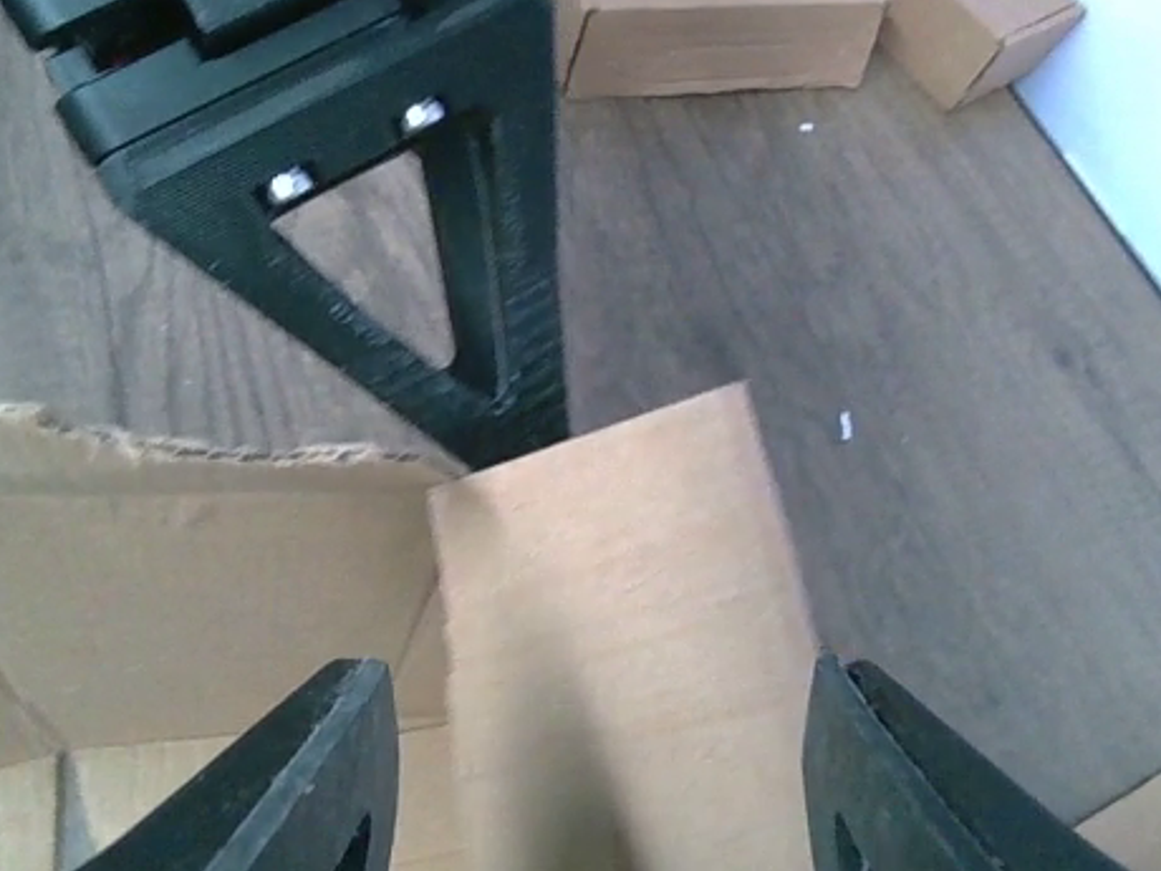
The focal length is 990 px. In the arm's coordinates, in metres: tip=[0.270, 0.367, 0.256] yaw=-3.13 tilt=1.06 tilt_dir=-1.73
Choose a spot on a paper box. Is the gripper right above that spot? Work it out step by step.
Paper box: at (581, 607)
Going straight down, the gripper lands at: (495, 804)
Error right in the image ≈ 0.007 m
Error up in the image ≈ 0.024 m
Image right, in the arm's axes = (cos(yaw), sin(yaw)) = (cos(-3.13), sin(-3.13)) = (-1.000, -0.012)
Image up, in the arm's axes = (-sin(yaw), cos(yaw)) = (0.012, -1.000)
Move = error right × image right + error up × image up = 0.007 × (-1.000, -0.012) + 0.024 × (0.012, -1.000) = (-0.007, -0.024) m
Target = tip + move = (0.270, 0.367) + (-0.007, -0.024) = (0.263, 0.343) m
Length of the move = √((-0.007)² + (-0.024)²) = 0.025 m
Lined up (within 0.02 m)? 0.025 ≥ 0.02, so no
